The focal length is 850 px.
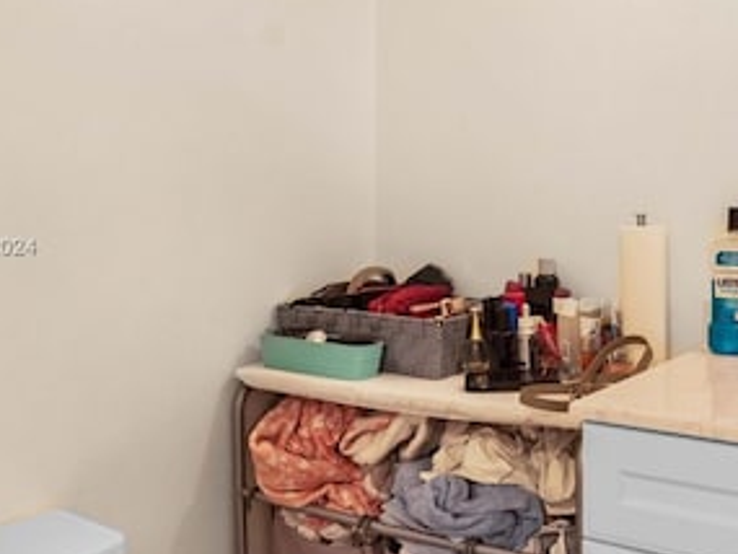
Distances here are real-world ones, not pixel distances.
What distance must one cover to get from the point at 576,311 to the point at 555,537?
45 centimetres

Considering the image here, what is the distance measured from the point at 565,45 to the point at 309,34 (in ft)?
1.94

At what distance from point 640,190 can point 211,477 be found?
108 cm

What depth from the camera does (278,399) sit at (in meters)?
1.89

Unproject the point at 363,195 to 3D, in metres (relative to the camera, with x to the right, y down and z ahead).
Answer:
(0.00, -0.20, 2.17)

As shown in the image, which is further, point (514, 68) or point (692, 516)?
point (514, 68)

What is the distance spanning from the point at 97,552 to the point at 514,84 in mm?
1239

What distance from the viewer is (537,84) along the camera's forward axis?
188cm

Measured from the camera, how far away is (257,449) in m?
1.78

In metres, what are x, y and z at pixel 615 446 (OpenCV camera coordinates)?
(0.36, 0.25, 1.22)

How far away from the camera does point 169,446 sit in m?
1.79

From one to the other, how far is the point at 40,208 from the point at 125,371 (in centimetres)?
34

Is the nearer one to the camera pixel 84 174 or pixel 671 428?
pixel 671 428

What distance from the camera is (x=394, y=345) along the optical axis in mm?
1730

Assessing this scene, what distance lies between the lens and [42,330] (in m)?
1.59

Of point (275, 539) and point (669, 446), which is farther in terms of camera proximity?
point (275, 539)

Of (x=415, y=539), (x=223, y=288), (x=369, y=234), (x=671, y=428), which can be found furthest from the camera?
(x=369, y=234)

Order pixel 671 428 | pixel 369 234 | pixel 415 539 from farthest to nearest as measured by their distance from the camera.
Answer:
pixel 369 234 → pixel 415 539 → pixel 671 428

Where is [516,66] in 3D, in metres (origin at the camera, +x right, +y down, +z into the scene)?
(0.34, -0.48, 1.91)

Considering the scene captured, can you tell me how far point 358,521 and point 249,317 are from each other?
1.67ft

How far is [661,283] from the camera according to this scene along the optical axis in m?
1.65

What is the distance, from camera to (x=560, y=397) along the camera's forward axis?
1414 mm

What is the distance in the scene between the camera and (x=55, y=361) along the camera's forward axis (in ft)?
5.28
